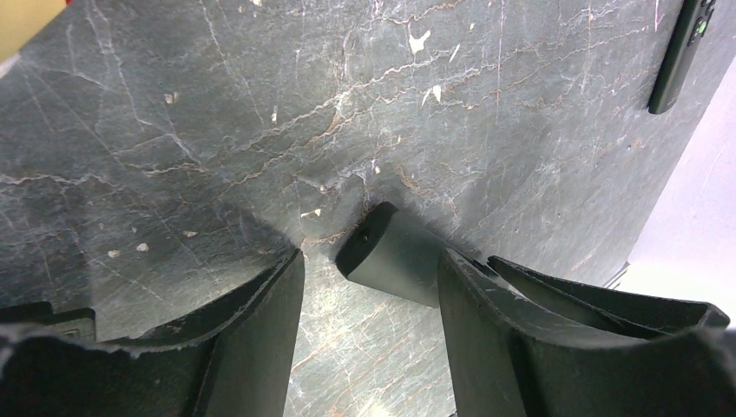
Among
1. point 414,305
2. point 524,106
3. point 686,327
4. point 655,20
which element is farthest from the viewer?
point 655,20

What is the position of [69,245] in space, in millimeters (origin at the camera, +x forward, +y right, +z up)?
(97, -80, -9)

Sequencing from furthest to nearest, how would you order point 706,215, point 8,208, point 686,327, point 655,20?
point 706,215
point 655,20
point 686,327
point 8,208

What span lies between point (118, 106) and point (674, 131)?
1.923ft

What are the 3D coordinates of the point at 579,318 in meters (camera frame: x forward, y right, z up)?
(0.208, 0.114, -0.061)

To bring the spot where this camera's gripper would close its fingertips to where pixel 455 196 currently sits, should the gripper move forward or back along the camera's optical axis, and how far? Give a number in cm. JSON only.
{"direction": "forward", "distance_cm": 5.7}

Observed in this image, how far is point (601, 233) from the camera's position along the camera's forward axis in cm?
45.2

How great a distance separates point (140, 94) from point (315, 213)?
0.071 metres

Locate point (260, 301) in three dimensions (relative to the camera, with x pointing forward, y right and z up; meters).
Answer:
(0.093, -0.028, -0.023)

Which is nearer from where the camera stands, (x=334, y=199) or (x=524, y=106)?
(x=334, y=199)

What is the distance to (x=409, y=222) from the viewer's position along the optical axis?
17.3 centimetres

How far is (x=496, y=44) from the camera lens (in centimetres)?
17.1

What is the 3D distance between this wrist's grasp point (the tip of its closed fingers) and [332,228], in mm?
20

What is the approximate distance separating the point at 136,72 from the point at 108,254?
51mm

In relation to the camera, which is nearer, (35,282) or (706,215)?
(35,282)

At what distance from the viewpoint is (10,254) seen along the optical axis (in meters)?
0.091

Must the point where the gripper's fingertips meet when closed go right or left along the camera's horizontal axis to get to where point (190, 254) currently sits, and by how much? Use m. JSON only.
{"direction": "left", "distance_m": 0.057}

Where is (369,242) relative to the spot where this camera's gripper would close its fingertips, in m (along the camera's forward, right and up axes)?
(0.011, 0.000, 0.005)

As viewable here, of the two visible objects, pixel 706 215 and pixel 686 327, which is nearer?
pixel 686 327

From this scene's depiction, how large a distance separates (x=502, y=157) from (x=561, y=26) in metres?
0.075

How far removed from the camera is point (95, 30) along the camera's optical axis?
0.082 meters

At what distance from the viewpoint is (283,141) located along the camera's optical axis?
124 mm

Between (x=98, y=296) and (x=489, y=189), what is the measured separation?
195mm

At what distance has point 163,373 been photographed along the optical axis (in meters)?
0.050

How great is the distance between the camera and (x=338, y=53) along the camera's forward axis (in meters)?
0.123

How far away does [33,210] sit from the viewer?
0.294ft

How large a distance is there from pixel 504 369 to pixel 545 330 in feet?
0.035
